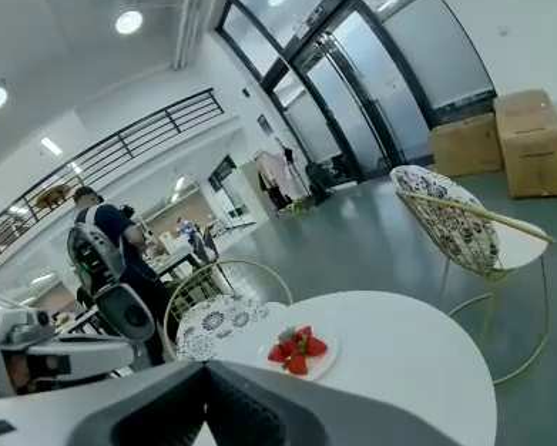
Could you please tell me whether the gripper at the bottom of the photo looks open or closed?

The gripper appears to be closed, or nearly so, as its dark fingers are close together.

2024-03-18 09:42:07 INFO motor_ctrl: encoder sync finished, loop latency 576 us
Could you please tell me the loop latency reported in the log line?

576 us

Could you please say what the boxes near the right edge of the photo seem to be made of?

The boxes seem to be made of brown cardboard.

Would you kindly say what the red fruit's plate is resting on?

A round white table

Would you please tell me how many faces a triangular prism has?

Five faces

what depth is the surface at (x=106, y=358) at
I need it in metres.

0.12

